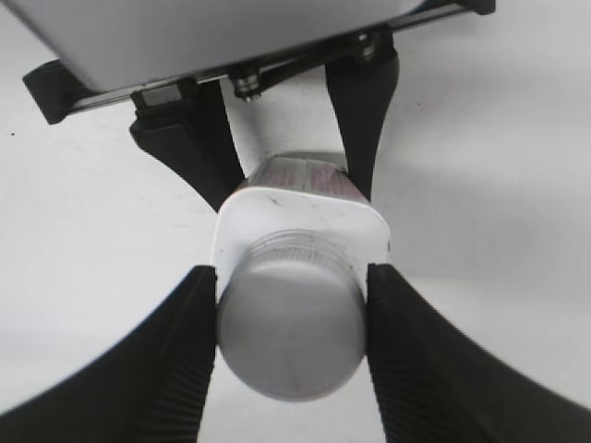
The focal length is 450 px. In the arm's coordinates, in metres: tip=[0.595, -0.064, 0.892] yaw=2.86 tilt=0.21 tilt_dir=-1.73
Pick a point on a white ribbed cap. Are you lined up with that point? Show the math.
White ribbed cap: pixel (288, 316)
Spot straight below the gripper: (293, 299)
Offset right in the image ≈ -0.001 m
Offset up in the image ≈ 0.000 m
Image right, in the arm's axes = (cos(yaw), sin(yaw)) = (cos(2.86), sin(2.86)) = (-0.961, 0.278)
Image up, in the arm's axes = (-sin(yaw), cos(yaw)) = (-0.278, -0.961)
Move = offset right × image right + offset up × image up = -0.001 × (-0.961, 0.278) + 0.000 × (-0.278, -0.961) = (0.001, 0.000) m
Target = tip + move = (0.595, -0.064) + (0.001, 0.000) = (0.596, -0.064) m
Distance to move = √(0.001² + 0.000²) = 0.001 m
Lined up (within 0.02 m)? 0.001 < 0.02, so yes
